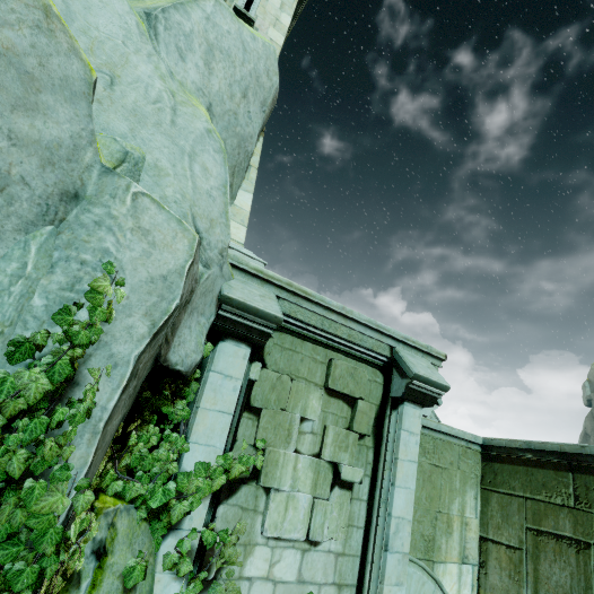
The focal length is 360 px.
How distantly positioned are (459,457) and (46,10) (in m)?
9.01

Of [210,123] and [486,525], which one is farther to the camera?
[486,525]

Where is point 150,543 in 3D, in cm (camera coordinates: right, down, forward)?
(-160, 272, 380)

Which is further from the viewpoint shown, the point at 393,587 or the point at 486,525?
the point at 486,525

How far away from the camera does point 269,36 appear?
8.34 meters

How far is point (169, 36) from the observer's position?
16.6 feet

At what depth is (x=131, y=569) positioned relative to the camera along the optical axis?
10.4 ft

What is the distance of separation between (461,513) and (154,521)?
6.33m

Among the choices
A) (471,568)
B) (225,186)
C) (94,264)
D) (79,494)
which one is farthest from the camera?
(471,568)

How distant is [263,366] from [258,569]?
2.78 metres

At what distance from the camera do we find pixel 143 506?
3.71 metres

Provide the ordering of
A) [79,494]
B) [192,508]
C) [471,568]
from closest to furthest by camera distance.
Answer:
[79,494] < [192,508] < [471,568]

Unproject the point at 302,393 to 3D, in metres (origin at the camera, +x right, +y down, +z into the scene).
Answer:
(0.09, 1.58, 5.72)

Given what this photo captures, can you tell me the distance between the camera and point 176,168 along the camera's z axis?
4.39 m

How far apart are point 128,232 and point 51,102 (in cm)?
102

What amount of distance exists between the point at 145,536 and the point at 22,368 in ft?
8.37

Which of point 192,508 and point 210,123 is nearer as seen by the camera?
point 192,508

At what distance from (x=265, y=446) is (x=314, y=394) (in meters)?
1.16

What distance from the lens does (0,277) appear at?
2.52 m

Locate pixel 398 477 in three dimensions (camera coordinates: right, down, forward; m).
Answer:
(1.68, 3.01, 5.78)

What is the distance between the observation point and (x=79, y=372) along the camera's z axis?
2.63m

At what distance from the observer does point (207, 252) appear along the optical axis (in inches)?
177

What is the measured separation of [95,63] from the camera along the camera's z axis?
13.5 ft
